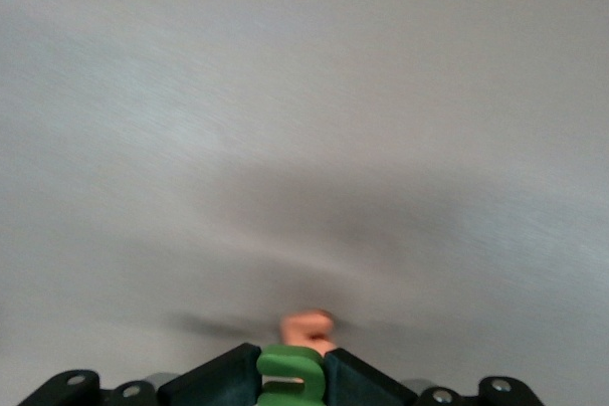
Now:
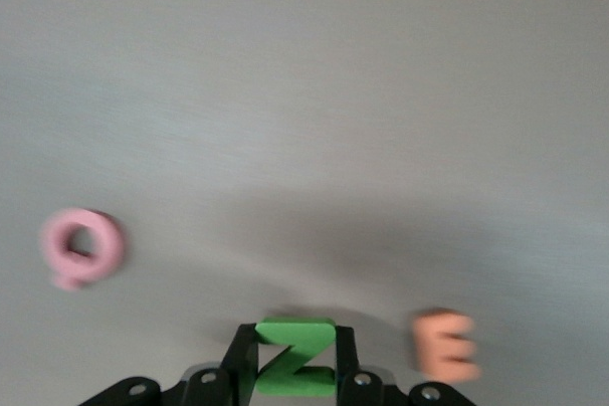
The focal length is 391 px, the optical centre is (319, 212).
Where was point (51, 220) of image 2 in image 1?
out of view
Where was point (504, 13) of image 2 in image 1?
[375, 1]
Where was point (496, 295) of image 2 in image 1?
[367, 300]
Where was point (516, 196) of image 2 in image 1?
[387, 198]
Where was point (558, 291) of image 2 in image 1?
[430, 295]
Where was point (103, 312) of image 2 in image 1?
out of view
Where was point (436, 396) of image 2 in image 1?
on the gripper
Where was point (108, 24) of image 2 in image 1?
out of view
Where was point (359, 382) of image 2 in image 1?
on the gripper
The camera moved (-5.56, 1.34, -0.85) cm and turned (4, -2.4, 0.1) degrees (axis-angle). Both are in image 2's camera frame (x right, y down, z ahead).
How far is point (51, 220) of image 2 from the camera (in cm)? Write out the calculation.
Same point in image 1: out of view, so can't triangulate
Depth by eye ≈ 18.3 cm
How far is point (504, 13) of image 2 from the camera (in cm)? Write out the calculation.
Same point in image 1: (375, 1)
Lens distortion: small
Without the rotation = (375, 1) rotated by (-4, 2.4, -0.1) degrees = (389, 34)
Shift in x = 389 - 504 = -115 px
Pixels from centre = 389 - 319 = 70 px
Depth = (focal length × move right - pixels from centre × move ahead) / shift = (391 × (-5.56) - 70 × (-0.85)) / (-115) = (-2173.96 - (-59.5)) / (-115) = -2114.46 / (-115) = 18.4 cm
